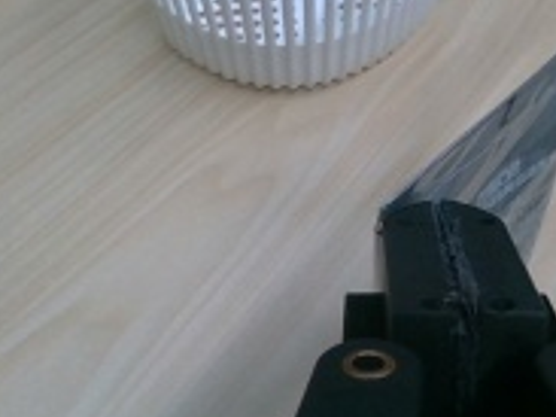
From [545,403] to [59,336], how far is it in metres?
0.206

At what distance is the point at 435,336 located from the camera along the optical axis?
0.078 metres

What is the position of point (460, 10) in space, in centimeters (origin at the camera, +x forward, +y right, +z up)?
(31.8, 9.0, 9.8)

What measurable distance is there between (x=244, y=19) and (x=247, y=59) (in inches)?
0.92

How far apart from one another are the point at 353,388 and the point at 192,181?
0.702 feet

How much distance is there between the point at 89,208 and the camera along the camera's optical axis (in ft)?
0.891

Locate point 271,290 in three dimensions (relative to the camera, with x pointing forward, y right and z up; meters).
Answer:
(0.247, -0.001, -0.030)

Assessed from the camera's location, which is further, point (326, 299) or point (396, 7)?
point (396, 7)

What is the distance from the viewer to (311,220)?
0.261 metres

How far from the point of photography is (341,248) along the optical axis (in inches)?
10.02

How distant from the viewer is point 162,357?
237mm

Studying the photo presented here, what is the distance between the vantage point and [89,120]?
11.61 inches

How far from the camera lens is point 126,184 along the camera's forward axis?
27.6 centimetres

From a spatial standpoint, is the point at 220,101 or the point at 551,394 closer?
the point at 551,394

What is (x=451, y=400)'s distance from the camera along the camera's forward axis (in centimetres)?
7.8

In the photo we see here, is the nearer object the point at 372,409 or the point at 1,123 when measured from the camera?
the point at 372,409

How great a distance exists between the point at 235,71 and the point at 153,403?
0.139 metres

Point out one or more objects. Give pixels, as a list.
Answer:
- pouch [527, 129]
